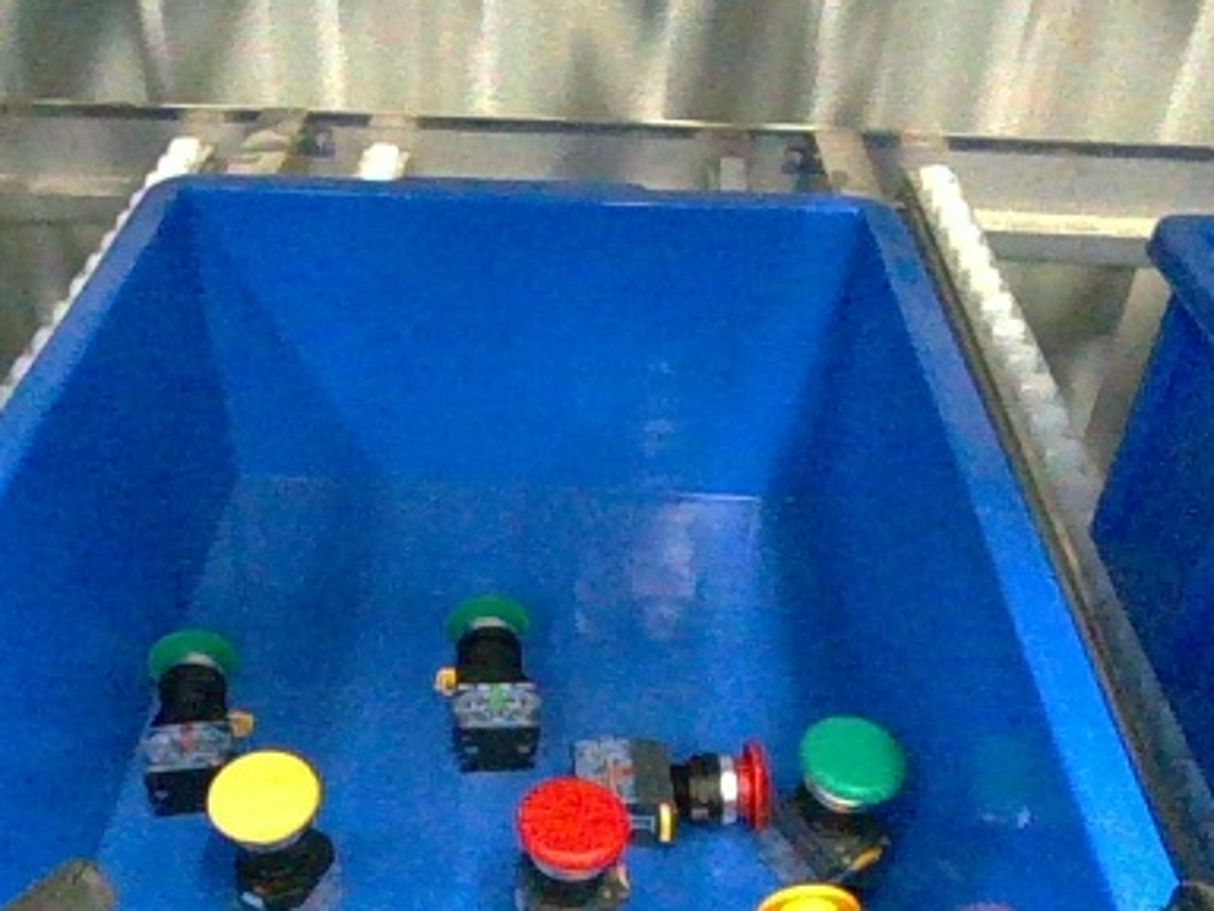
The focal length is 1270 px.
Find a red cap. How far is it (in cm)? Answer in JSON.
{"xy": [570, 820], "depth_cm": 43.8}
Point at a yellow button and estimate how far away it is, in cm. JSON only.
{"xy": [260, 795], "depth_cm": 45.3}
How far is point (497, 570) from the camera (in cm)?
66.1
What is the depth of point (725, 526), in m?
0.690
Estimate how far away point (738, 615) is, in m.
0.636
